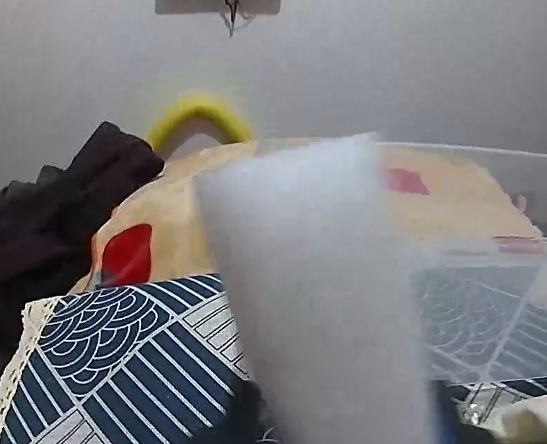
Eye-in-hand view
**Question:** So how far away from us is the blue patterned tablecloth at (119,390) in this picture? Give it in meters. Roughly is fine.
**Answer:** 0.2

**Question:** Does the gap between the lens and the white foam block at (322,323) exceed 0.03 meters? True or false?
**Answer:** true

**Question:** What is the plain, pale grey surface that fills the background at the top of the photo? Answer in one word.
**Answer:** Wall

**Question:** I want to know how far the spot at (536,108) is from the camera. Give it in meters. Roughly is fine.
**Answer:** 1.5

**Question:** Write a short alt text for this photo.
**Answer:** A blurry whitish object is held up in front of a patterned cloth, a clear plastic container and a plain wall.

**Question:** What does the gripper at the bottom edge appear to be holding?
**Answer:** A whitish, blurry slab-like object

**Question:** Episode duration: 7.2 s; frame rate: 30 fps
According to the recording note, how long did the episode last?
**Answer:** 7.2 seconds

